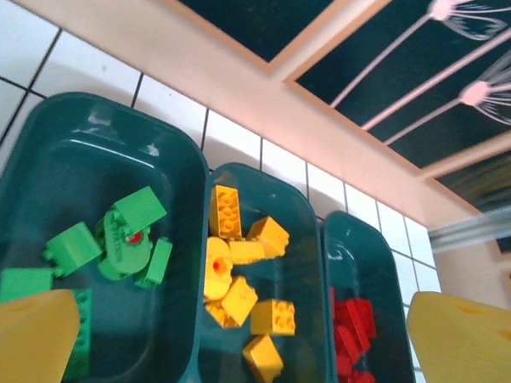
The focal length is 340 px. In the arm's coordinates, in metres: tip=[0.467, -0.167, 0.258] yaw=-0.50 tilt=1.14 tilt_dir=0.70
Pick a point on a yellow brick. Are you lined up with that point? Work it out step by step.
Yellow brick: at (272, 315)
Where the gripper would land if it went straight down: (49, 357)
Offset right in the image ≈ 0.197 m
Offset up in the image ≈ 0.050 m
Image right, in the arm's axes = (cos(yaw), sin(yaw)) = (cos(-0.50), sin(-0.50)) = (0.878, -0.479)
Image up, in the arm's axes = (-sin(yaw), cos(yaw)) = (0.479, 0.878)
Move = offset right × image right + offset up × image up = 0.197 × (0.878, -0.479) + 0.050 × (0.479, 0.878) = (0.197, -0.050) m
Goal = tip + move = (0.467, -0.167) + (0.197, -0.050) = (0.664, -0.217) m
Length of the move = √(0.197² + (-0.050)²) = 0.203 m
Lined up (within 0.02 m)? 0.203 ≥ 0.02, so no
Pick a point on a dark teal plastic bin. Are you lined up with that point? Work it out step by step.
Dark teal plastic bin: at (291, 277)
Where the gripper would land if it went straight down: (49, 357)
Offset right in the image ≈ 0.245 m
Offset up in the image ≈ 0.102 m
Image right, in the arm's axes = (cos(yaw), sin(yaw)) = (cos(-0.50), sin(-0.50)) = (0.878, -0.479)
Image up, in the arm's axes = (-sin(yaw), cos(yaw)) = (0.479, 0.878)
Move = offset right × image right + offset up × image up = 0.245 × (0.878, -0.479) + 0.102 × (0.479, 0.878) = (0.264, -0.028) m
Goal = tip + move = (0.467, -0.167) + (0.264, -0.028) = (0.731, -0.195) m
Length of the move = √(0.264² + (-0.028)²) = 0.265 m
Lined up (within 0.02 m)? 0.265 ≥ 0.02, so no
